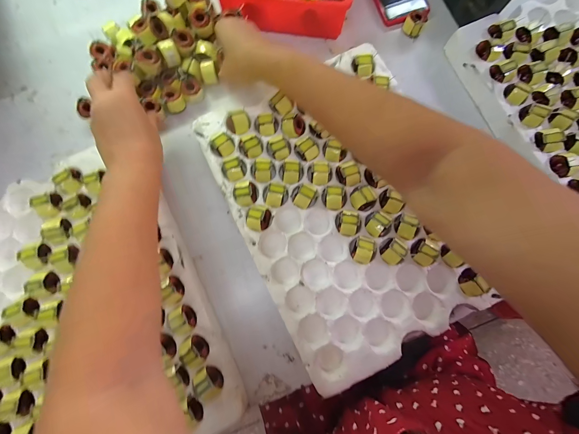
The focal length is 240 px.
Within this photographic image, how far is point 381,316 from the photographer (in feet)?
0.964

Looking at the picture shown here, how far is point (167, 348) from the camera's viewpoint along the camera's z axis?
27.7cm

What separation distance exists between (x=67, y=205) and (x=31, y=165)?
134 millimetres

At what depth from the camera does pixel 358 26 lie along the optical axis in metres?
0.403

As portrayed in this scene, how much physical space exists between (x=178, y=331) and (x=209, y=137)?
0.808 ft

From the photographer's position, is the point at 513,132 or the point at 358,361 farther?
the point at 513,132

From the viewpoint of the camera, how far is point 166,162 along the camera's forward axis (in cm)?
35.3

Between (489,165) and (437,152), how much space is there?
0.104 feet

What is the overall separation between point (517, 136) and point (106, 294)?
19.85 inches

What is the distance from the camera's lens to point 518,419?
170 millimetres

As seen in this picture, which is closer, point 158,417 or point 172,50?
point 158,417

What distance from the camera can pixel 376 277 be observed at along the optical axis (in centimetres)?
31.3

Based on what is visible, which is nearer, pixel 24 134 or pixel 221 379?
pixel 221 379

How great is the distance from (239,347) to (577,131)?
0.530 meters

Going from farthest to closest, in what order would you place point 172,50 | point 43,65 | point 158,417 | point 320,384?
point 43,65, point 172,50, point 320,384, point 158,417

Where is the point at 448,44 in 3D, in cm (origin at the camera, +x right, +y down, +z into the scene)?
(24.3, -26.3, 37.1)

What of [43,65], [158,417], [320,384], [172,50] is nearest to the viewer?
[158,417]

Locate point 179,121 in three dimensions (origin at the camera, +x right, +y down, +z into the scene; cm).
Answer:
(-16.6, -14.5, 36.9)

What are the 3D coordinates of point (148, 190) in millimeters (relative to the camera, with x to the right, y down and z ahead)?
(-139, -27, 241)

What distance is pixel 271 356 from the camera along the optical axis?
312mm

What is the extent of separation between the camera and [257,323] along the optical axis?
32.8 centimetres

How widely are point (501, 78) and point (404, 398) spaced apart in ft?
1.410

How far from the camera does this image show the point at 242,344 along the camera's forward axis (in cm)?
31.5
